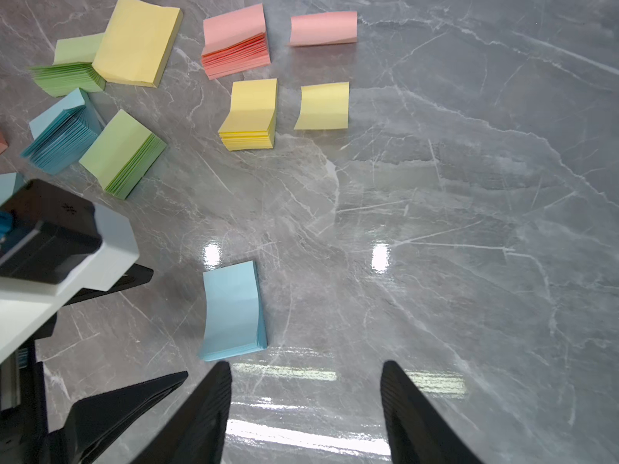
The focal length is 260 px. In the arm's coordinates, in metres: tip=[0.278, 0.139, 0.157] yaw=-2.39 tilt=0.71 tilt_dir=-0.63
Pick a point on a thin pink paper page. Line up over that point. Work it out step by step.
Thin pink paper page: pixel (323, 28)
Going straight down, the gripper lands at: (333, 325)
Offset right in the picture ~ -0.006 m
Offset up in the picture ~ 0.295 m
Picture right, in the arm's axes = (cos(yaw), sin(yaw)) = (cos(-2.39), sin(-2.39)) = (-0.731, -0.683)
Picture up, in the arm's axes = (-sin(yaw), cos(yaw)) = (0.683, -0.731)
Move = offset right * picture right + offset up * picture up = -0.006 * (-0.731, -0.683) + 0.295 * (0.683, -0.731) = (0.206, -0.212) m
New position = tip + move = (0.278, 0.139) + (0.206, -0.212) = (0.484, -0.073) m
Distance to move = sqrt(0.206**2 + (-0.212)**2) = 0.296 m
Already lined up (within 0.02 m)? 0.296 >= 0.02, so no
